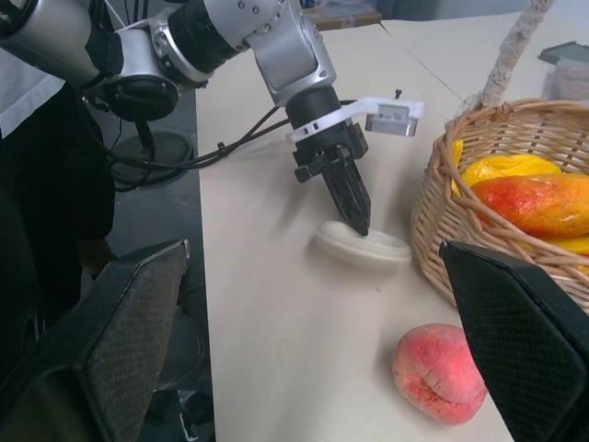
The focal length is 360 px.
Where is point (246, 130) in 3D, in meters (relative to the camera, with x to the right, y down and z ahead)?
(-0.058, -0.121, 0.491)

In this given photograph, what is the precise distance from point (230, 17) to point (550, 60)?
646 millimetres

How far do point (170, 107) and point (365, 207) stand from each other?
20.2 cm

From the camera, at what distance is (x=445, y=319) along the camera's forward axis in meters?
0.292

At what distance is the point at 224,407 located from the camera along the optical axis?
253 mm

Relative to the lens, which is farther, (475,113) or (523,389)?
(475,113)

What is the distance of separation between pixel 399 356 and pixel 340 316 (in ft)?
0.221

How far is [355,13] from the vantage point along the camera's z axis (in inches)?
44.42

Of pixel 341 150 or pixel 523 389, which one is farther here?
pixel 341 150

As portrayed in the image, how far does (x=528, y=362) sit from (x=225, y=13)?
0.956ft

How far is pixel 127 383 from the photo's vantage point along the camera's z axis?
2.50 inches

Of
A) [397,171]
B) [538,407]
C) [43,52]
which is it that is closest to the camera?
[538,407]

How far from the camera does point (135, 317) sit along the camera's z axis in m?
0.067

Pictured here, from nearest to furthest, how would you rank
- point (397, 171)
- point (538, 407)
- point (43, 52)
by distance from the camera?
1. point (538, 407)
2. point (43, 52)
3. point (397, 171)

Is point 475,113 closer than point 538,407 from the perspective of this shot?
No

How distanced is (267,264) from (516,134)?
27.3 centimetres

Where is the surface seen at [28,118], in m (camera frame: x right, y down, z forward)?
(-0.402, -0.157, 0.557)

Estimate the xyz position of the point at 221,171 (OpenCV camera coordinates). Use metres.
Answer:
(-0.081, -0.058, 0.435)

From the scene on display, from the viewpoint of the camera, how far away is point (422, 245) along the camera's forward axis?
0.317 metres

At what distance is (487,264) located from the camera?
0.262ft

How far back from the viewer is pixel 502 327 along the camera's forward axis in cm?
7.3

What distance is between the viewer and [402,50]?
673 mm

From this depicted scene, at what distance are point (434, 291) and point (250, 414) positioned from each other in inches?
7.02
